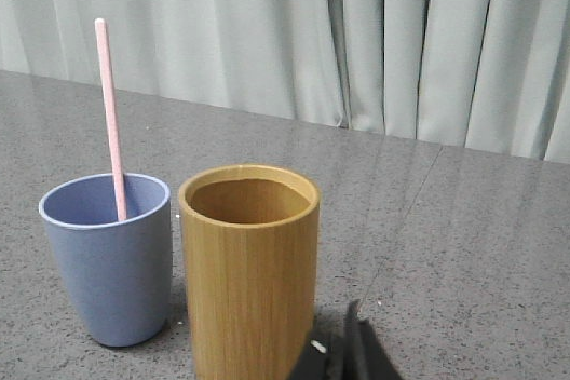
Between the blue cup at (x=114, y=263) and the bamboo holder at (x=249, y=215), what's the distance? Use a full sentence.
Taking depth into account, the blue cup at (x=114, y=263) and the bamboo holder at (x=249, y=215) are 89 mm apart.
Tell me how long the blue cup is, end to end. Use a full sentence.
In real life, the blue cup is about 120 mm long.
